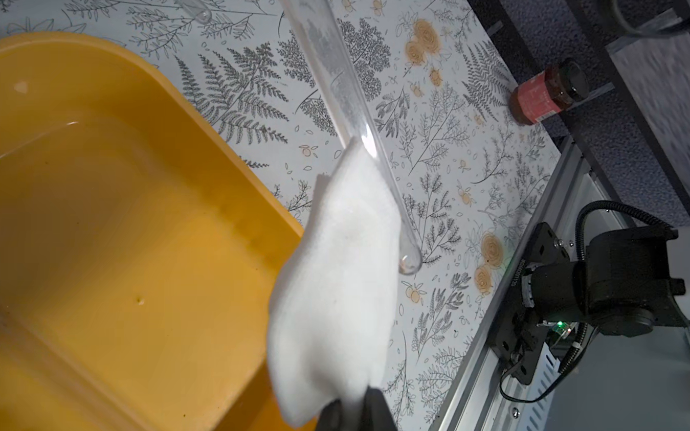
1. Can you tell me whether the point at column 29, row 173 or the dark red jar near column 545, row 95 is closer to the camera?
point at column 29, row 173
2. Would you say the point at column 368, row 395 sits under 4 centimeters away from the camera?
Nope.
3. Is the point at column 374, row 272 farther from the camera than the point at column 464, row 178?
Nope.
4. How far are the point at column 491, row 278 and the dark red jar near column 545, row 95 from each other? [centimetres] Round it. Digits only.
25
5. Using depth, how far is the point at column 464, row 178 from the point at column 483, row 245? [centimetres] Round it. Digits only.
8
